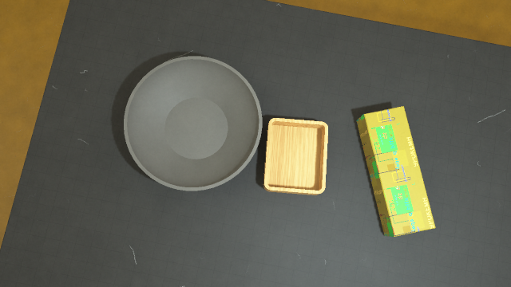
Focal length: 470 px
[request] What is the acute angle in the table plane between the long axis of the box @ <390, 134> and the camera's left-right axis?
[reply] About 79 degrees
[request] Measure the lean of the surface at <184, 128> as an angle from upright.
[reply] About 90 degrees
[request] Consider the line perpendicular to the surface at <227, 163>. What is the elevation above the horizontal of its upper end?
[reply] About 50 degrees
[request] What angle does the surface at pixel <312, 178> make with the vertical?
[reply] About 90 degrees
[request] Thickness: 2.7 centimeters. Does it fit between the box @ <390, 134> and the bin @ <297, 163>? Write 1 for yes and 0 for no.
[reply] 1
